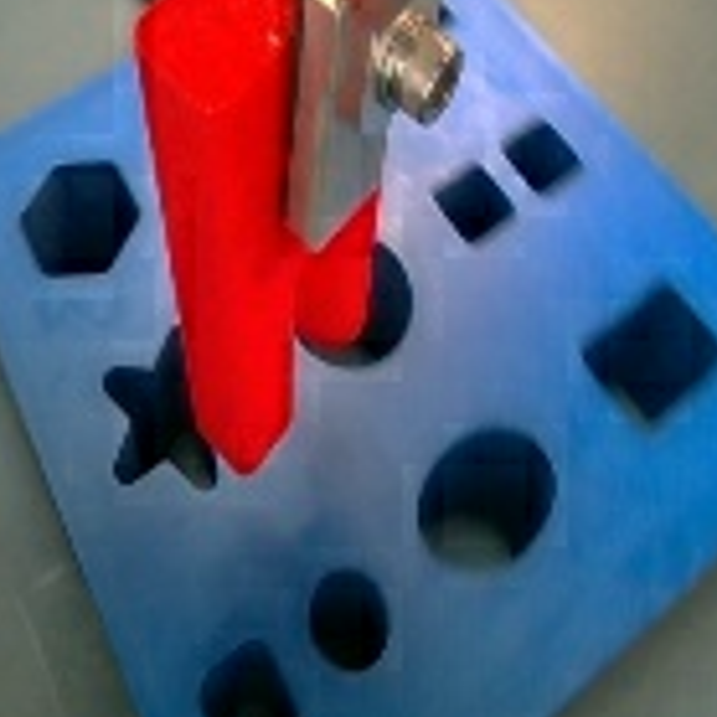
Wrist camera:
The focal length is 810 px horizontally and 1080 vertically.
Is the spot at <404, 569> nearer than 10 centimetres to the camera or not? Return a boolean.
False
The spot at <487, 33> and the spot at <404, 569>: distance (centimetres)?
Approx. 17.8 centimetres.
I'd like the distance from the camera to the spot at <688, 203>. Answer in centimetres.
Approx. 30.9 centimetres.
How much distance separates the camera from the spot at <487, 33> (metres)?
Approx. 0.337 metres.
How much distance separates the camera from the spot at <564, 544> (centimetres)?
Approx. 25.0 centimetres.
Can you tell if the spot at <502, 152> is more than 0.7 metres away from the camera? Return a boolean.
False
